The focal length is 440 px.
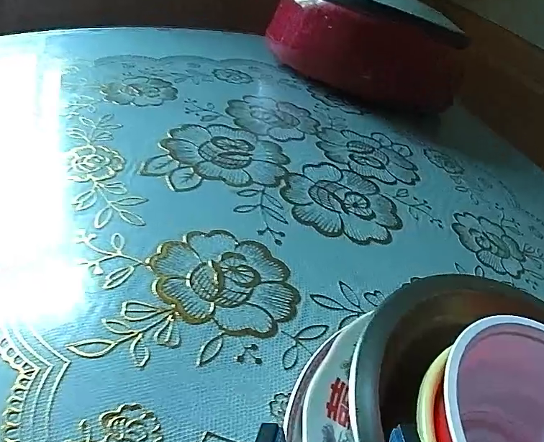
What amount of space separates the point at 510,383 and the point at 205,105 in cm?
41.6

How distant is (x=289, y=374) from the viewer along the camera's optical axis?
226 mm

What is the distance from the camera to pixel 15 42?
578 mm

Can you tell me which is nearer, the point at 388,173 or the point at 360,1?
the point at 388,173

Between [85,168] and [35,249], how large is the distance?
0.330ft

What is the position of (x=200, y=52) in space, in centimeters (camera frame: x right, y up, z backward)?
(-11.4, 26.1, -64.3)

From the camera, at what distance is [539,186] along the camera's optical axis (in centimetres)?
59.6

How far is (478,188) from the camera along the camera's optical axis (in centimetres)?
49.9

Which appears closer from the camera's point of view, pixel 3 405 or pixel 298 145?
pixel 3 405

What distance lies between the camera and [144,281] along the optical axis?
256 millimetres

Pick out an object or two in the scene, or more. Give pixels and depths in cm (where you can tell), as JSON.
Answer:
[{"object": "steel bowl", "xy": [375, 350]}, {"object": "red sign", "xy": [338, 404]}, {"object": "lid", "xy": [386, 3], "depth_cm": 55.7}]

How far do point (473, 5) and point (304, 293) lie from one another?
1634 mm

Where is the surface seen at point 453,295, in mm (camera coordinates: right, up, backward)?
(80, -31, -182)

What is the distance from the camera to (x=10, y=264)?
0.242m

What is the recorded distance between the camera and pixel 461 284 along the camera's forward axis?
0.186 metres

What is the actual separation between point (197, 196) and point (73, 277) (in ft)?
0.396

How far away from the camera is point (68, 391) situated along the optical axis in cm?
18.8

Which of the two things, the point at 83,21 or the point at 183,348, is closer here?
the point at 183,348
